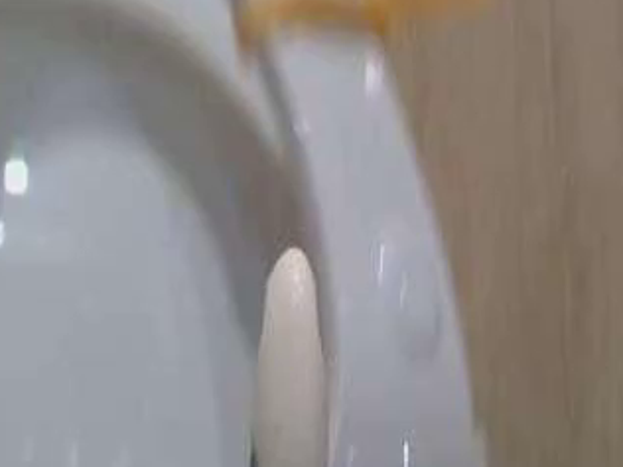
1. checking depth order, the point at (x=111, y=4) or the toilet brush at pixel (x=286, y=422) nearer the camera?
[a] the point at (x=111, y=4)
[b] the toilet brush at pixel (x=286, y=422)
b
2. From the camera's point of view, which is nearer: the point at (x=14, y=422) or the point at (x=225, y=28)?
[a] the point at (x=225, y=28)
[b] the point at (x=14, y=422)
b
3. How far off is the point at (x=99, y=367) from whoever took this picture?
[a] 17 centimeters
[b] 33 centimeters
b
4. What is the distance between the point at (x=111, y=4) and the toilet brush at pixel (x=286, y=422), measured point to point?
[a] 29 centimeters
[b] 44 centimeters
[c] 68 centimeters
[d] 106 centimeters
a
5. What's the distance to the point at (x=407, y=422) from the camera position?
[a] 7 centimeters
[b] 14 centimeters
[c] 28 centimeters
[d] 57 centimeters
c
